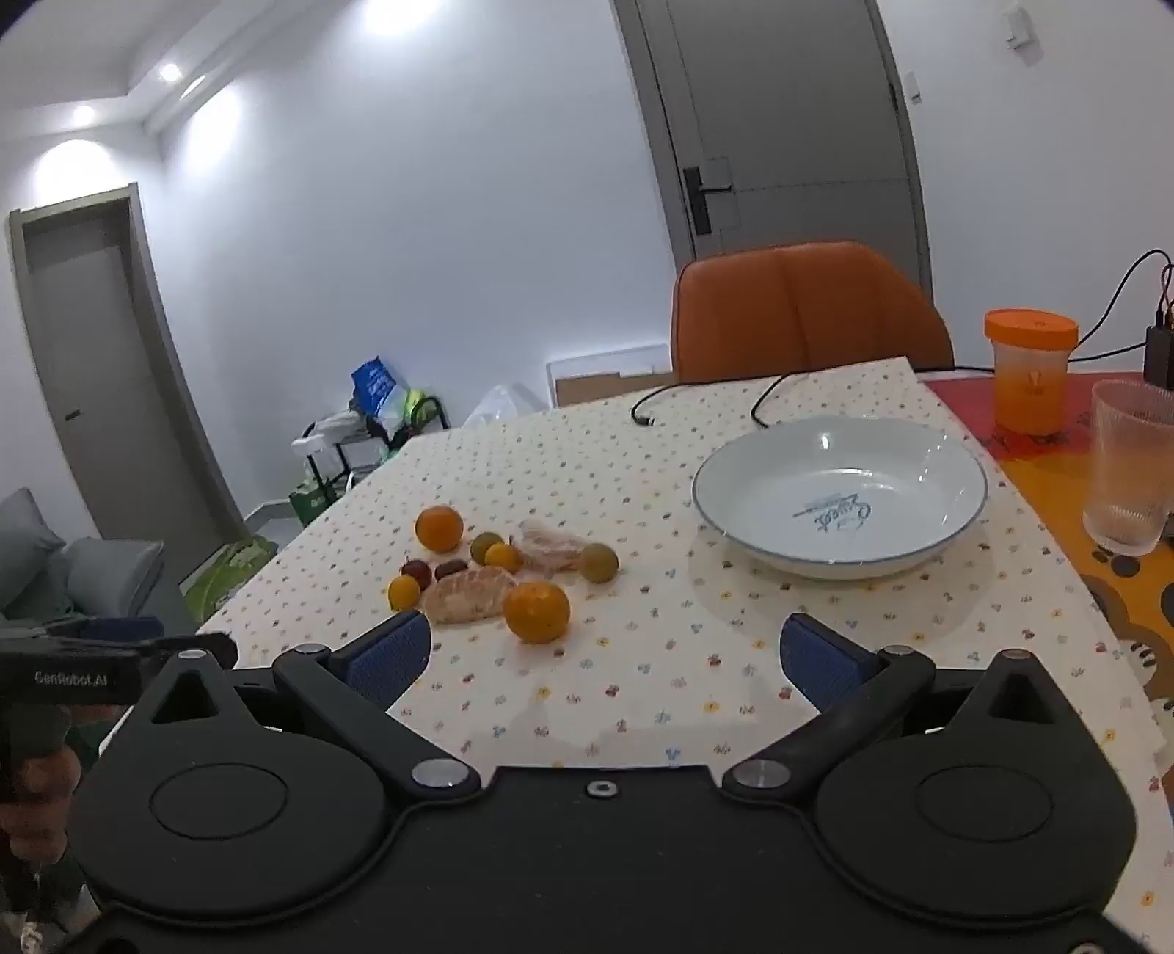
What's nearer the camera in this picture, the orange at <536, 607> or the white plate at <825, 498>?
The orange

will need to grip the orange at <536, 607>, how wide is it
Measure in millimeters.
About 40 mm

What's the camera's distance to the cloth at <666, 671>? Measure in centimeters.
About 28.0 cm

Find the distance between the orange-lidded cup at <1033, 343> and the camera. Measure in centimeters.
About 36.3 cm

